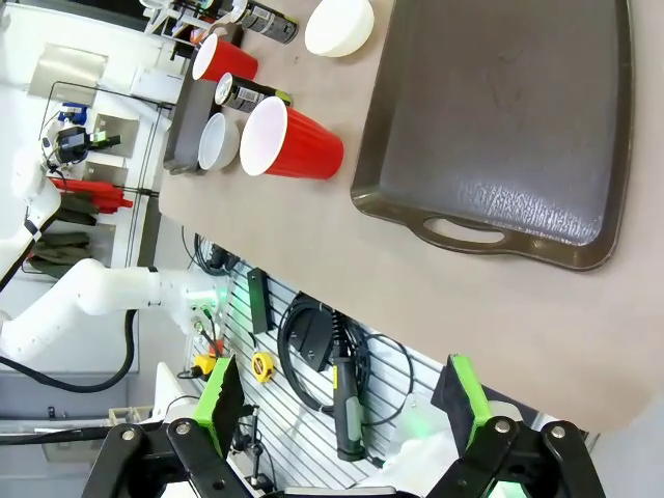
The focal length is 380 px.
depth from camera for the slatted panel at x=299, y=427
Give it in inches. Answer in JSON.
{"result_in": 28.8}

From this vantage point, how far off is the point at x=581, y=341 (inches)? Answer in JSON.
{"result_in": 10.2}

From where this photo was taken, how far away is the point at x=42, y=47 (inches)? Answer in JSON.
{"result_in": 93.4}

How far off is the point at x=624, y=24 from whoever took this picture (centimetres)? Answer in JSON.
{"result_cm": 21.9}

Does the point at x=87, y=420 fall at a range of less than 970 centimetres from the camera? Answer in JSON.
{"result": true}

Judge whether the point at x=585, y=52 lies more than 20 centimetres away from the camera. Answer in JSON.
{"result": true}

